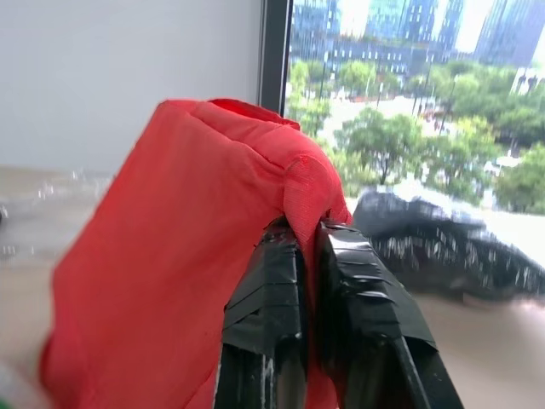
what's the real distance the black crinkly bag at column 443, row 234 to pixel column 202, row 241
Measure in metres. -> Around 0.266 metres.
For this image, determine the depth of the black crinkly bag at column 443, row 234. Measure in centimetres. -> Around 31.0 centimetres.
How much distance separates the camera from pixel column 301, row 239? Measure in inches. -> Around 3.2 inches.
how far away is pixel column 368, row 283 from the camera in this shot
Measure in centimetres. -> Around 6.2 centimetres.
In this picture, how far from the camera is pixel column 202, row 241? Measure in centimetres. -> Around 12.2 centimetres.
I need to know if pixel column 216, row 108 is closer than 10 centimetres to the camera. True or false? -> False.
